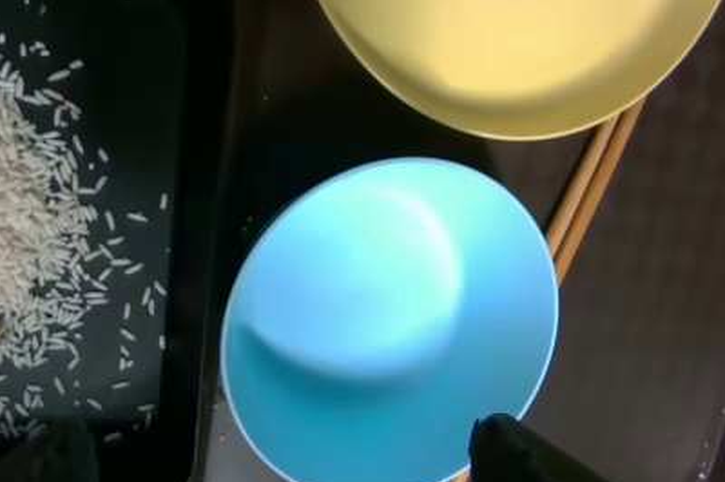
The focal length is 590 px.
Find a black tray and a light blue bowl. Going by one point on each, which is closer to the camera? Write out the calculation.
Black tray: pixel (713, 227), depth ≈ 27.4 cm
Light blue bowl: pixel (390, 321), depth ≈ 24.3 cm
Depths: 24.3 < 27.4
Closer: light blue bowl
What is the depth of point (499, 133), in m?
0.220
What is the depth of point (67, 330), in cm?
21.4
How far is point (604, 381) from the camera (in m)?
0.280
